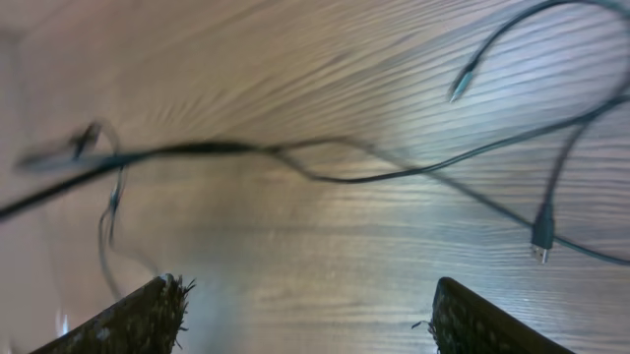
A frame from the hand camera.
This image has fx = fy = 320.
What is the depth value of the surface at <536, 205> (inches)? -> It's about 10.9 inches away.
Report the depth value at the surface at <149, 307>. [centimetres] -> About 7.3 centimetres from the camera.
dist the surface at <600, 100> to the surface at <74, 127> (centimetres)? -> That's roughly 84.4 centimetres.
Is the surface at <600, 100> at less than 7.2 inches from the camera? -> no
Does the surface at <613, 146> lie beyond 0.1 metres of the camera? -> yes
